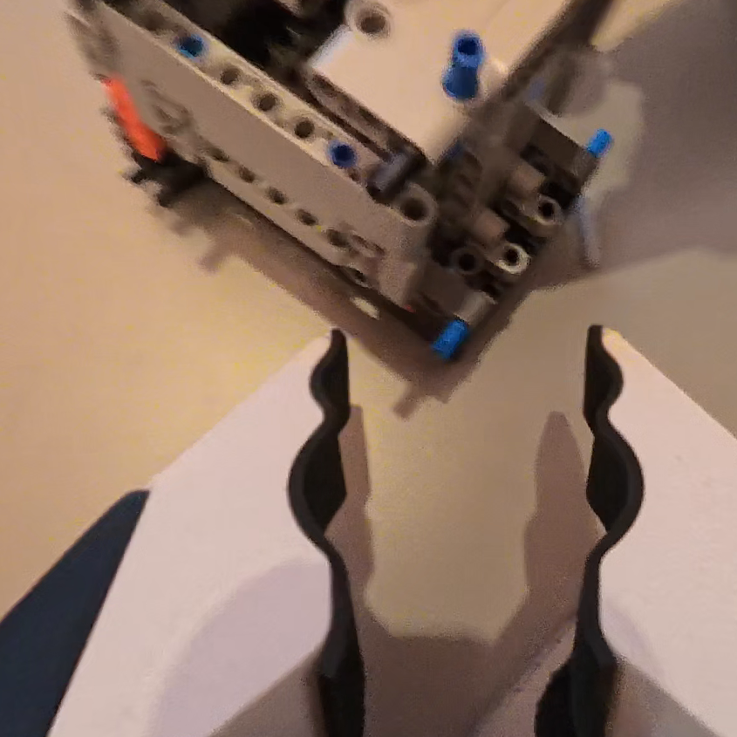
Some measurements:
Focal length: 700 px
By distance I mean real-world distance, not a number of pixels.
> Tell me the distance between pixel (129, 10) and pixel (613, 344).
Roughly 4.0 inches.
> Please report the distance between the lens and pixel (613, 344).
Roughly 4.7 inches.
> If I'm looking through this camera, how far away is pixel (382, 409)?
Roughly 7.6 inches.
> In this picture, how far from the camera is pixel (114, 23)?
Roughly 5.3 inches.
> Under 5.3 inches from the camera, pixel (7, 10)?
No.
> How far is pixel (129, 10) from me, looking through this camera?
Roughly 5.1 inches.
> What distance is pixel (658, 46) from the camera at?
Roughly 8.8 inches.
